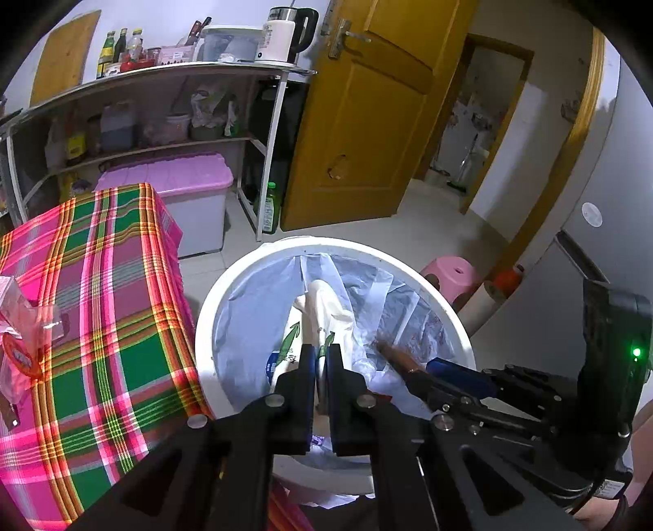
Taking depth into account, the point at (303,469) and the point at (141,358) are 13 cm apart.
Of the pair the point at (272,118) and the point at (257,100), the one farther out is the point at (257,100).
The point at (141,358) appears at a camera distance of 14 cm.
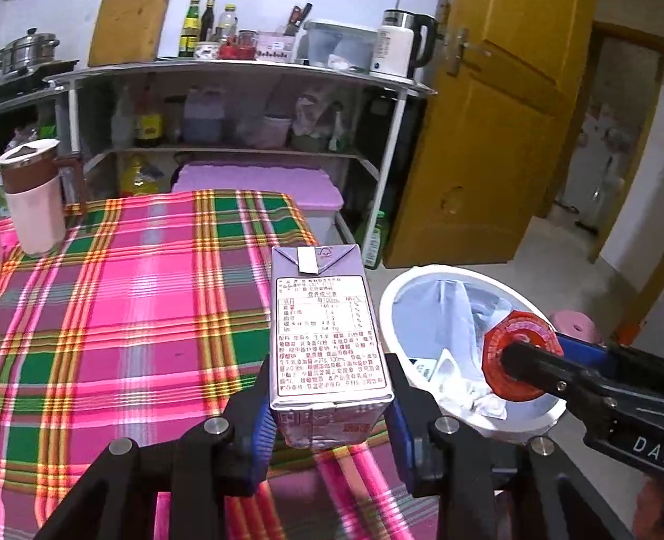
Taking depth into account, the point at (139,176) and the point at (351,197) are 91 cm apart.
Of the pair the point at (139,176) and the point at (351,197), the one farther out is the point at (351,197).
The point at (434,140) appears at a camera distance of 104 cm.
